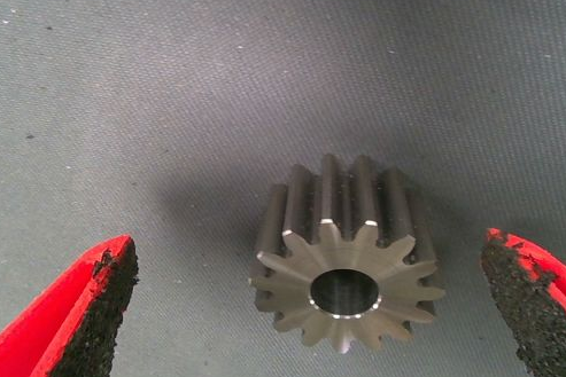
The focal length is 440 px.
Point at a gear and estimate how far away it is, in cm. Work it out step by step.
Pixel: (353, 291)
Edges: (250, 279), (427, 232)
Size in the image = √((427 − 250)² + (279 − 232)²) = 183 px
Actual size ≈ 3.9 cm
Distance = focal length × actual size ÷ size in the image = 440 × 3.9 ÷ 183 = 9.4 cm
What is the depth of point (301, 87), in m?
0.10
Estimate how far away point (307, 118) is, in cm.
10.2
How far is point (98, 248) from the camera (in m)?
0.09
